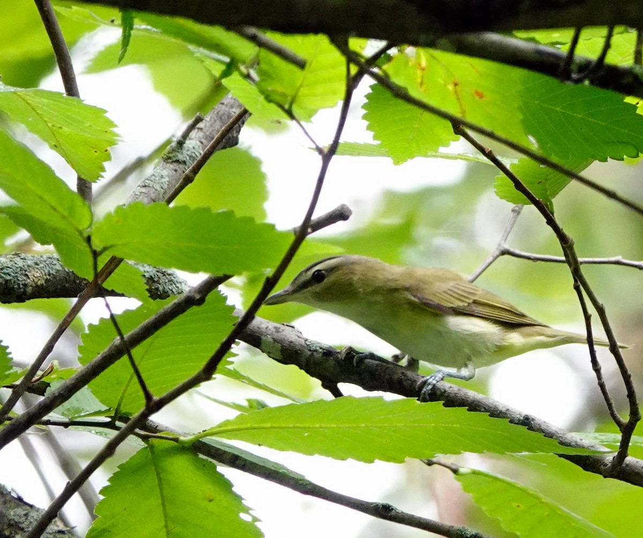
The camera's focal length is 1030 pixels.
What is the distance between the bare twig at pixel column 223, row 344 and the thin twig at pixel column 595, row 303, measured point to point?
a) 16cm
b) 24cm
a

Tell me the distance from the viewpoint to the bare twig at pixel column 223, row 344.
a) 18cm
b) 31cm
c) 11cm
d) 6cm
b

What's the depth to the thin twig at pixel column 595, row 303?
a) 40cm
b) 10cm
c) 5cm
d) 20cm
a

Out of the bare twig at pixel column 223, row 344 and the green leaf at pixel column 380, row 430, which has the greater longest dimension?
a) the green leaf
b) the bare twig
b

